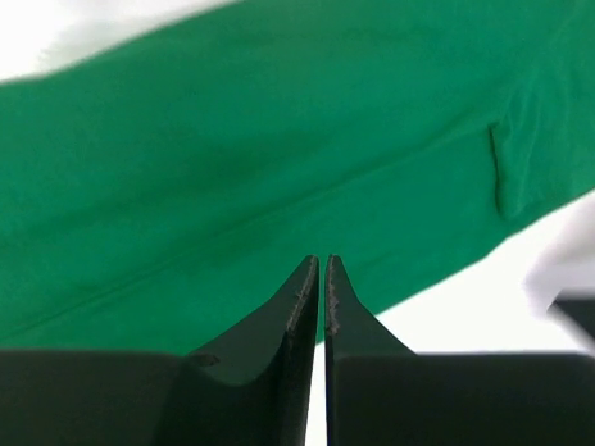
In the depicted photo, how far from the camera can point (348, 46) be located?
0.245 metres

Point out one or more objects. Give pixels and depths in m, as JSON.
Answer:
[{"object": "green t-shirt", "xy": [317, 112], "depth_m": 0.251}]

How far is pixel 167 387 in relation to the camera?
3.5 centimetres

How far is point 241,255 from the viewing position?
0.873ft

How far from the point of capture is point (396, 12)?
0.248m

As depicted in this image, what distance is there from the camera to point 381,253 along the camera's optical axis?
0.984 ft

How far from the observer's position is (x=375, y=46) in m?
0.250

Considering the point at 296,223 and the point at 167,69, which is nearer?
the point at 167,69

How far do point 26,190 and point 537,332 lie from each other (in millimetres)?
371

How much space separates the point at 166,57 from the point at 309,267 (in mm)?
131

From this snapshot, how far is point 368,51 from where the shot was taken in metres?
0.250

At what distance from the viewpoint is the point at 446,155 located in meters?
0.292

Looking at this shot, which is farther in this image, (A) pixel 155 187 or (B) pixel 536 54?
(B) pixel 536 54

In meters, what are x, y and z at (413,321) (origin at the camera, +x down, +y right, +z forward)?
(0.065, 0.078, 0.332)

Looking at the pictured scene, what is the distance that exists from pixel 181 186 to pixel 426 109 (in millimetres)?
139

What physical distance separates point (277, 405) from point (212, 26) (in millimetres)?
194

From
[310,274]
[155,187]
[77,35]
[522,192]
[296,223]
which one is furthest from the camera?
[522,192]

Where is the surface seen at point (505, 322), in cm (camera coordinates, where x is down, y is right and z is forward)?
(7.6, 15.9, 37.3)
